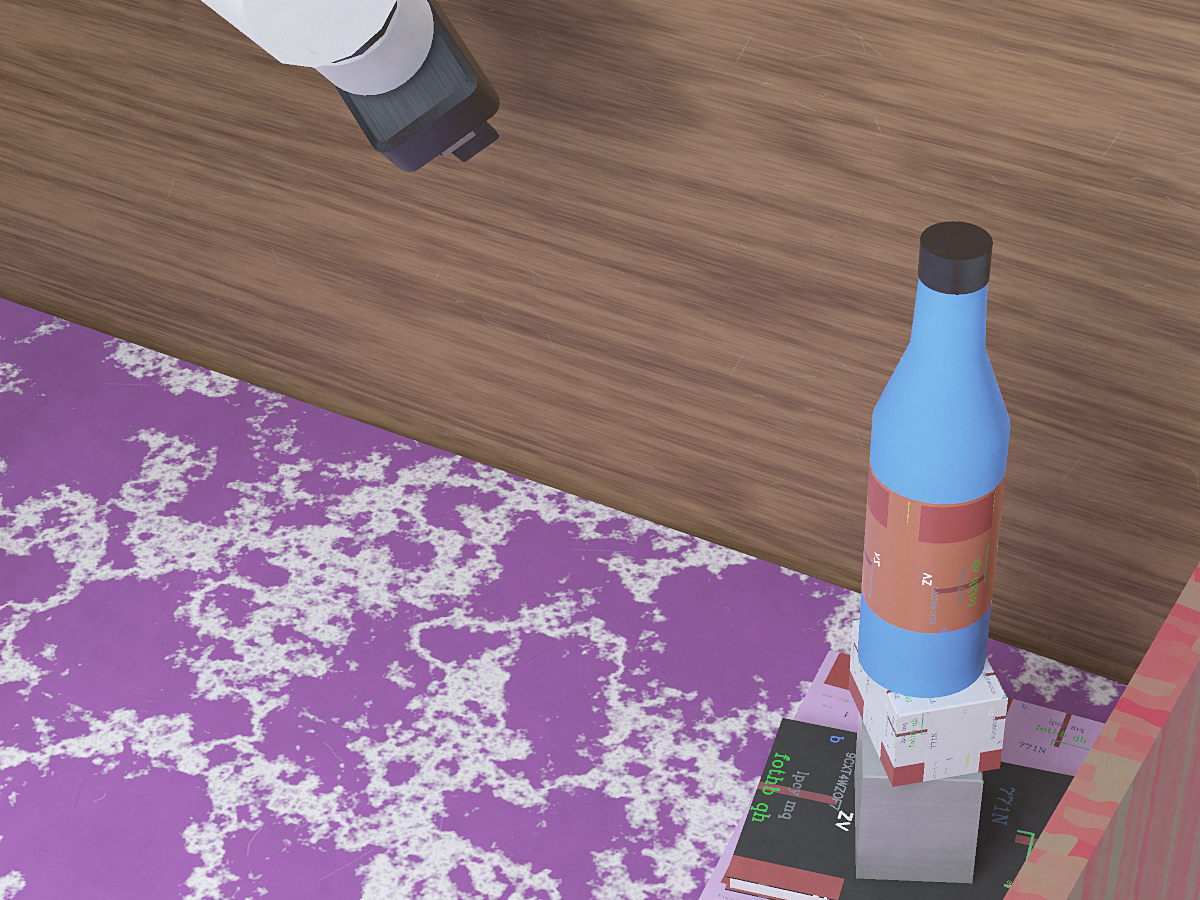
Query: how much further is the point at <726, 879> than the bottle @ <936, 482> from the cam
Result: ~16.1 cm
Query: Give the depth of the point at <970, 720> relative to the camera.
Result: ~114.6 cm
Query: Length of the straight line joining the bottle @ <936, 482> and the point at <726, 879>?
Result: ~26.9 cm
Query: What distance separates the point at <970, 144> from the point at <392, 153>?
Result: ~28.7 cm
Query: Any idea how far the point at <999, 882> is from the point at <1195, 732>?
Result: ~20.3 cm
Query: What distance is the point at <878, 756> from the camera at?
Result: ~117.9 cm
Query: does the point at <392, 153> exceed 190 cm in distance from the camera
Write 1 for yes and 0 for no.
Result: 0
